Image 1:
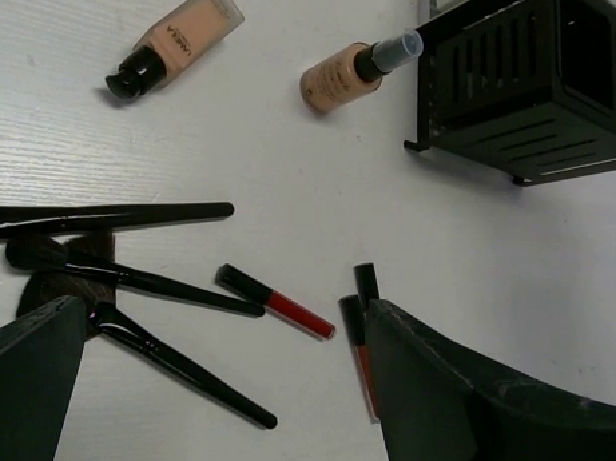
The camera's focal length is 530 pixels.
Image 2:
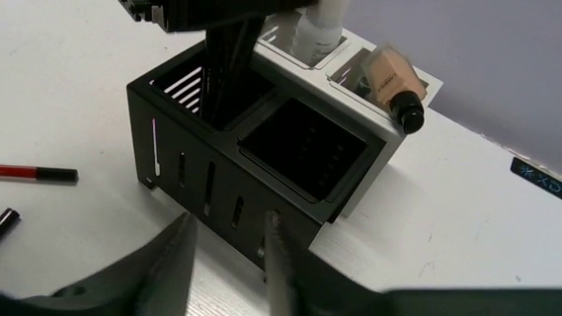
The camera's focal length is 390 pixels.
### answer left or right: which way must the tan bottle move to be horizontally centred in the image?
left

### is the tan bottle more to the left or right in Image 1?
left

